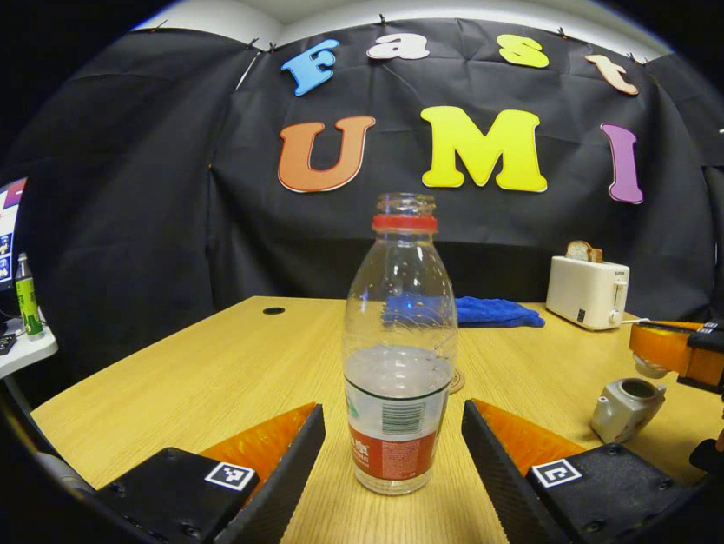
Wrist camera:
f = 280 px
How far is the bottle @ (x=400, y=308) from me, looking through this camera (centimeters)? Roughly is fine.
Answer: about 11 centimeters
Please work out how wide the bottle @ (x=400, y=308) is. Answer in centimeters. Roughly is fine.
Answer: about 5 centimeters
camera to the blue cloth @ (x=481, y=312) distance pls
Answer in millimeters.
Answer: about 530 millimeters
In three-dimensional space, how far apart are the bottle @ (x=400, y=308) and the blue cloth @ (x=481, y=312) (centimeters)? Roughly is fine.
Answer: about 45 centimeters
